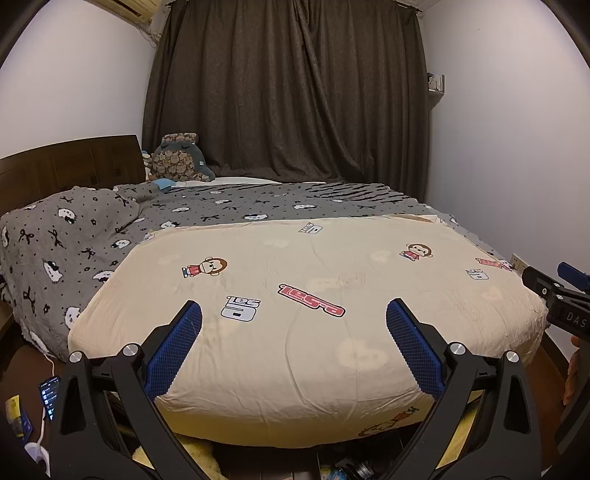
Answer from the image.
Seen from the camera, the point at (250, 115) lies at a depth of 5 ft.
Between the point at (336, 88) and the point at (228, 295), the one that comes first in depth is the point at (228, 295).
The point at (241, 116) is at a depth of 5 ft.
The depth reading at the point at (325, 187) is 5 ft.
